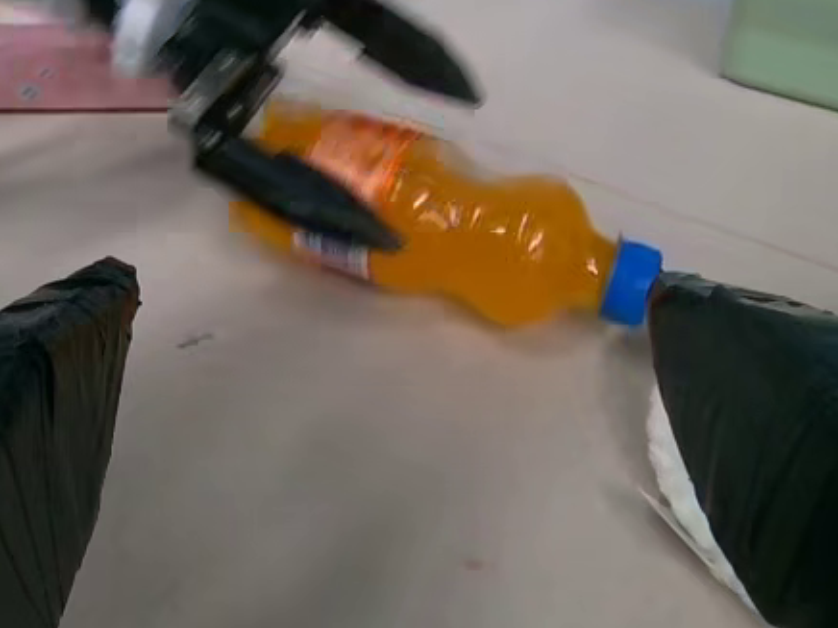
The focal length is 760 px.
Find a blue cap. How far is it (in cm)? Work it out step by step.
Pixel: (639, 262)
Edges: (619, 324), (643, 244)
Size in pixels = sqrt((643 - 619)^2 + (324 - 244)^2) = 84 px
Physical size ≈ 2.8 cm
Distance = focal length * physical size / size in pixels = 760 * 2.8 / 84 = 25.3 cm
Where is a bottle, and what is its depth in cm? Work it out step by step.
Pixel: (506, 246)
Edges: (427, 293), (470, 169)
Size in pixels = sqrt((470 - 427)^2 + (293 - 169)^2) = 131 px
Physical size ≈ 4.6 cm
Distance = focal length * physical size / size in pixels = 760 * 4.6 / 131 = 26.7 cm
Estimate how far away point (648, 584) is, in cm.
18.6
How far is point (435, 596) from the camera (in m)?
0.18
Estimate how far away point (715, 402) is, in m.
0.08
